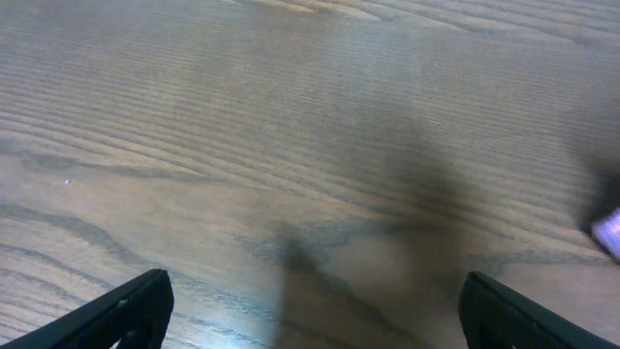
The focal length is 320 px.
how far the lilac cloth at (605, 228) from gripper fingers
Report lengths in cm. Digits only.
18.9
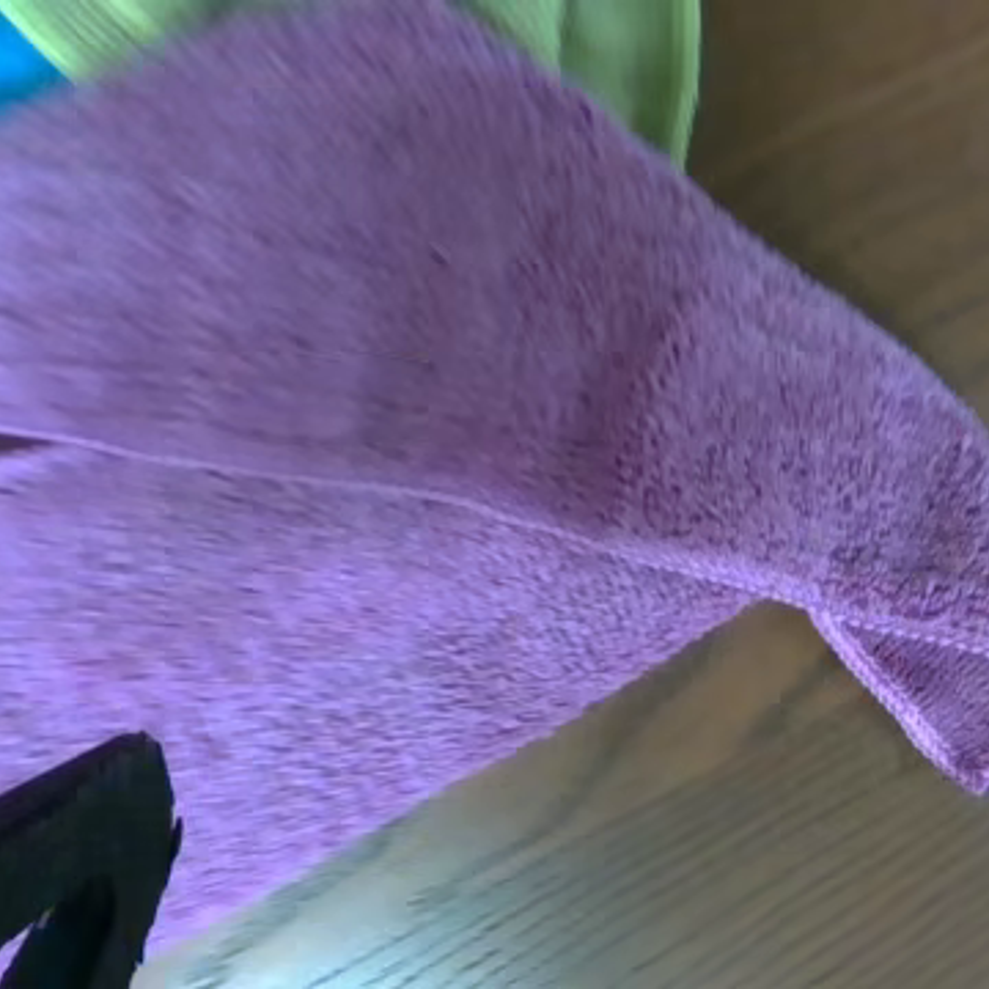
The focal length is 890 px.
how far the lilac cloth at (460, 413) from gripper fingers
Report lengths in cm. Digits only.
8.0
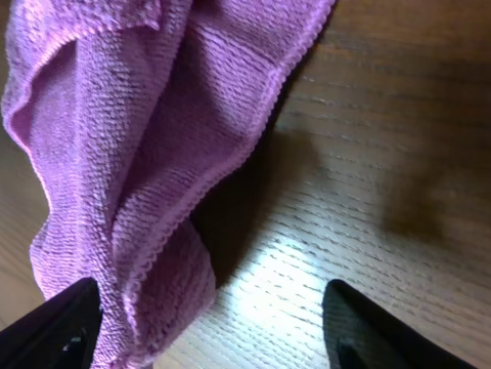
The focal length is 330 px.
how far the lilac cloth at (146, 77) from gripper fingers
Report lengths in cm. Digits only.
7.4
